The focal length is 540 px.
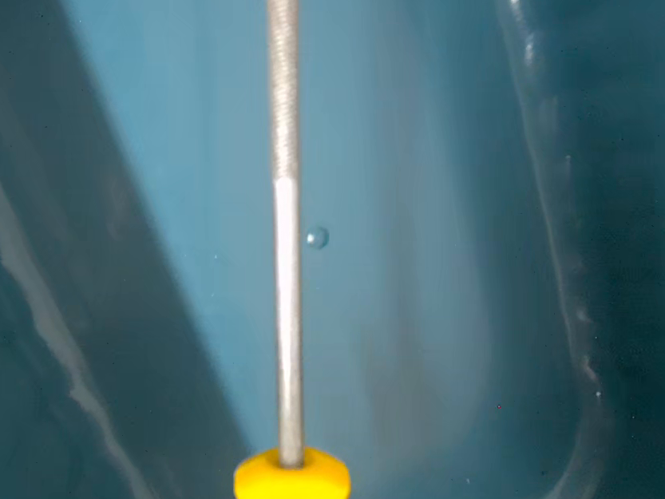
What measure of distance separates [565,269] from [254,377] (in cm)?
8.9

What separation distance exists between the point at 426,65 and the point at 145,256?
78 mm

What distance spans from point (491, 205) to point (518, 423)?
0.060 metres

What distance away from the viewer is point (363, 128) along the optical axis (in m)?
0.133

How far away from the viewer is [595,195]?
140mm

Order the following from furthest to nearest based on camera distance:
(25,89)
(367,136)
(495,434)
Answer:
(495,434) > (367,136) > (25,89)

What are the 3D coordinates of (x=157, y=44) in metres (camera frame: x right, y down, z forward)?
(-0.037, -0.040, 0.119)

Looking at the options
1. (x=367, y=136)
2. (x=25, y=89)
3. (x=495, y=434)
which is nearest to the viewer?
(x=25, y=89)

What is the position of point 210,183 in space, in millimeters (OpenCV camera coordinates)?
(-28, -13, 125)

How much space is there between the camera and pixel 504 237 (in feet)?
0.483

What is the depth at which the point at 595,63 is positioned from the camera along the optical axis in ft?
0.429

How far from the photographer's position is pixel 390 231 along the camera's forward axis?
0.138 m

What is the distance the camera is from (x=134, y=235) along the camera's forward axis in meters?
0.121

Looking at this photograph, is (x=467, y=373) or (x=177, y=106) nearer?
(x=177, y=106)

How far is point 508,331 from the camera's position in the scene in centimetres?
15.1

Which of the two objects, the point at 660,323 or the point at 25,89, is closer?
the point at 25,89

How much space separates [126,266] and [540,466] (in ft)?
0.425

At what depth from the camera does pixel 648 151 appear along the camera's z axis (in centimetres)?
12.6

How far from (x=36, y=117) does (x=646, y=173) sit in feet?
0.435

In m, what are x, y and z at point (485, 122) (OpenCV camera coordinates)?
(0.038, -0.029, 0.142)

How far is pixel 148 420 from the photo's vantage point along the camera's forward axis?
125 mm

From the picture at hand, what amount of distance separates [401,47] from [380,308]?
0.190 ft

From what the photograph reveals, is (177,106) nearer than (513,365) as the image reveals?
Yes
